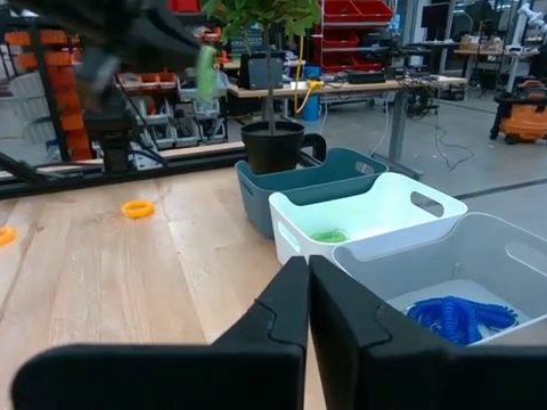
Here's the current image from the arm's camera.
Distance from camera: which is greater, point 130,334 or point 457,185? Reply in plain English.
Point 457,185 is further away.

Distance from camera: which is greater, point 90,169 or point 539,54? Reply in plain English.
Point 539,54 is further away.

Distance from camera: which is greater, point 248,277 or point 174,60? Reply in plain English.
Point 248,277 is further away.

distance camera point 177,311
Round it. Reply in plain English.
About 37 centimeters.

